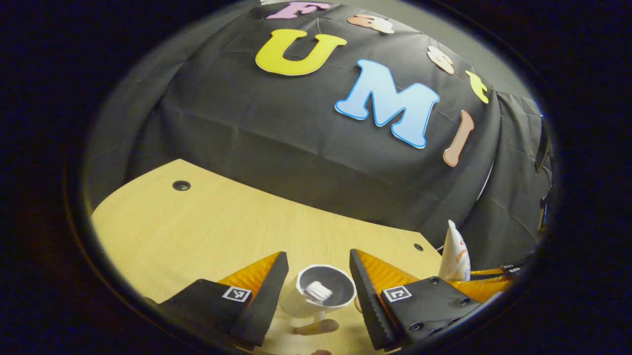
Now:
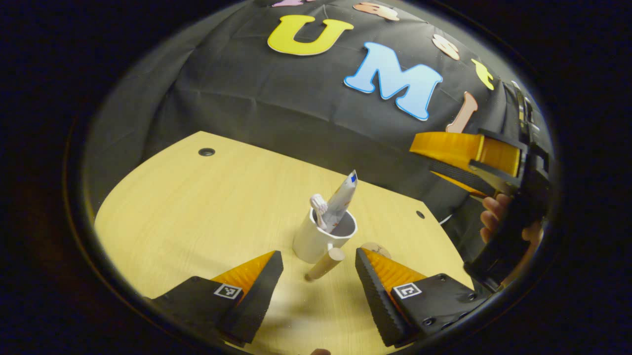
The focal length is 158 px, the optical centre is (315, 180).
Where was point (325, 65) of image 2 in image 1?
[314, 87]
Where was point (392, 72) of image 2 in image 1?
[387, 94]
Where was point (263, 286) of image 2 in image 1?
on the gripper
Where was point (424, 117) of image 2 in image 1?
[422, 144]
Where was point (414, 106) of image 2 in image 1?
[411, 132]
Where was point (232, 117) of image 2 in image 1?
[213, 145]
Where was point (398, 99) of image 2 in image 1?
[393, 126]
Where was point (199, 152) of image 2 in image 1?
[174, 184]
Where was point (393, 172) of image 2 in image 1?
[388, 206]
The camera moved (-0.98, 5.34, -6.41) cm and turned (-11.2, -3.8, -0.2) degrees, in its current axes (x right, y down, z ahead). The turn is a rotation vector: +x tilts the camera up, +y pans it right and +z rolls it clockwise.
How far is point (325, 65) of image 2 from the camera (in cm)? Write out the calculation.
Same point in image 1: (314, 87)
Lens distortion: too large to triangulate
Estimated depth ≈ 45.8 cm
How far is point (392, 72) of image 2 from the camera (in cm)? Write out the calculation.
Same point in image 1: (387, 94)
Lens distortion: too large to triangulate
Estimated depth ≈ 44.5 cm
